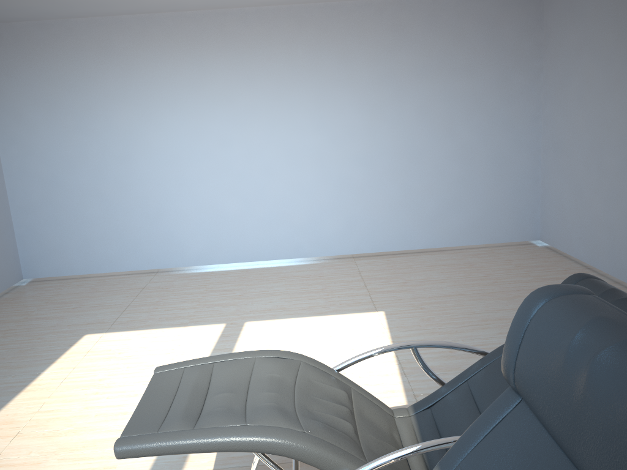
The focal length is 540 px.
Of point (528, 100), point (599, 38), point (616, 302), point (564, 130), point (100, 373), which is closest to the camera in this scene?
point (616, 302)

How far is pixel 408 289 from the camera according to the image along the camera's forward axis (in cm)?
531

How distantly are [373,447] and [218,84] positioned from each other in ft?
16.3

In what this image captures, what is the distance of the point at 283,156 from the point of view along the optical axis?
6.35 metres

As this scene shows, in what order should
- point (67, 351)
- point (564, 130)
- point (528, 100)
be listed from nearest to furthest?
point (67, 351), point (564, 130), point (528, 100)

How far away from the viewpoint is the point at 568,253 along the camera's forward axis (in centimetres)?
598

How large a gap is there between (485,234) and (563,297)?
554cm

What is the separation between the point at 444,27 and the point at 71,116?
170 inches

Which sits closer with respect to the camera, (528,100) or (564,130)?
(564,130)

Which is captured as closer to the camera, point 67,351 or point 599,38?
point 67,351

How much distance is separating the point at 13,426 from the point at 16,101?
4150 millimetres

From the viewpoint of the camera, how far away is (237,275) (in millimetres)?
6223

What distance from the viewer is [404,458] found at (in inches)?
69.0

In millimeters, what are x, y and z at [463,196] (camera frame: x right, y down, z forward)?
(1809, -461, 6536)

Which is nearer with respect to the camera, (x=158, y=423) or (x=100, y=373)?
(x=158, y=423)

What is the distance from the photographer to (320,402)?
7.07 feet

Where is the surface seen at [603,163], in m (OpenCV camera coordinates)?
(2.77, -0.68, 5.18)

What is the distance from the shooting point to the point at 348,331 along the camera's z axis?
438 centimetres

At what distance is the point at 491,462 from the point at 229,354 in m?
1.34

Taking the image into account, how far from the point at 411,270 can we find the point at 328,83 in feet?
7.59

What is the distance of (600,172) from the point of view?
5230mm

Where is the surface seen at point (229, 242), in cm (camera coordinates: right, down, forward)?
(-101, 8, 654)

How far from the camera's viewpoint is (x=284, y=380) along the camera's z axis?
2.22m
